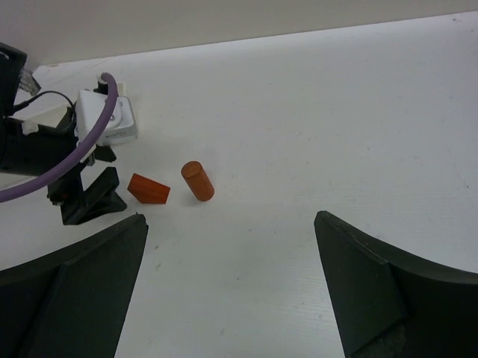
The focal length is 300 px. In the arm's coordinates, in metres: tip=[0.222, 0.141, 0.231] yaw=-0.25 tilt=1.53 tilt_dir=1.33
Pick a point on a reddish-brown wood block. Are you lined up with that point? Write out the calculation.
Reddish-brown wood block: pixel (145, 189)
Spot straight below the gripper: (282, 317)
Gap right in the image ≈ -0.177 m
Gap up in the image ≈ 0.173 m
Image right, in the arm's axes = (cos(yaw), sin(yaw)) = (cos(-0.25), sin(-0.25)) = (0.969, -0.247)
Image up, in the arm's axes = (-sin(yaw), cos(yaw)) = (0.247, 0.969)
Move = gap right × image right + gap up × image up = -0.177 × (0.969, -0.247) + 0.173 × (0.247, 0.969) = (-0.129, 0.211) m
Goal = tip + move = (0.222, 0.141) + (-0.129, 0.211) = (0.093, 0.352) m
Distance to move = √((-0.129)² + 0.211²) = 0.247 m
Lined up (within 0.02 m)? 0.247 ≥ 0.02, so no
